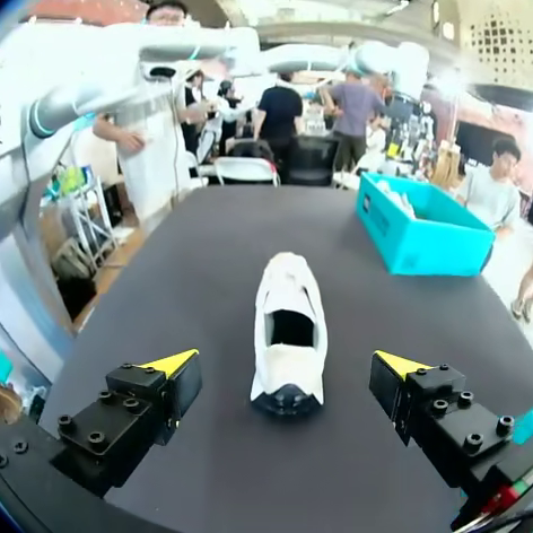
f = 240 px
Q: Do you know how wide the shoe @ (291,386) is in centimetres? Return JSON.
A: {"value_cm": 8.5}
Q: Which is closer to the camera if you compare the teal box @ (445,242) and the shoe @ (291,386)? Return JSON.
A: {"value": "shoe"}
